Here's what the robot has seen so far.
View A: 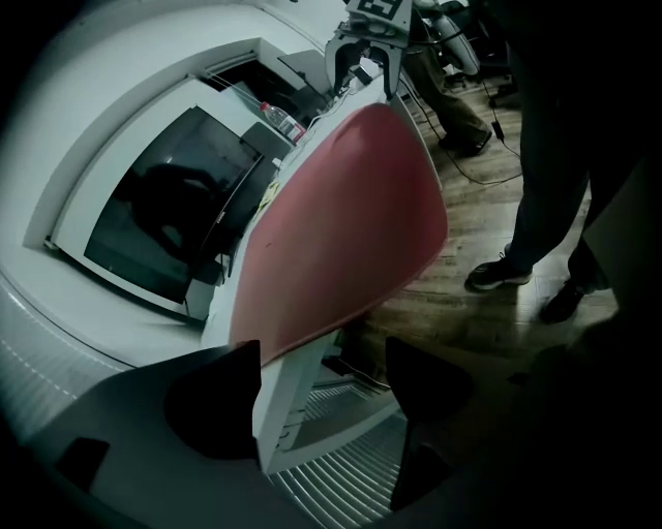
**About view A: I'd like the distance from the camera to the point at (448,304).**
64.1 centimeters

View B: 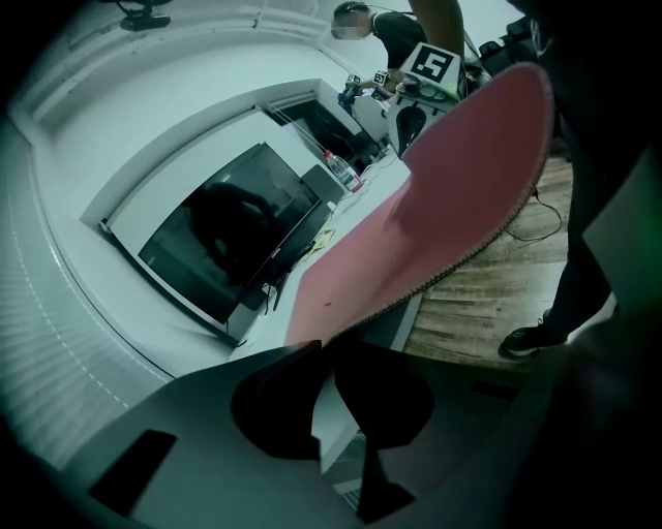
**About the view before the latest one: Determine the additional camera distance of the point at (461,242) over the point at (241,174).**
19.6 centimeters

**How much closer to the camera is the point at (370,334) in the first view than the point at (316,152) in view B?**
30.0 centimeters

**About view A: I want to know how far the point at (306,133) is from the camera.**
47.1 centimeters

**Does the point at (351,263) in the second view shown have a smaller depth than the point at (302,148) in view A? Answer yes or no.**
yes

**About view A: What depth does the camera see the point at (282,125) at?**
43.5 centimeters

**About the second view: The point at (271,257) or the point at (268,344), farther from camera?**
the point at (271,257)

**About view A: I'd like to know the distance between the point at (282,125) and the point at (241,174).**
23.4 centimeters

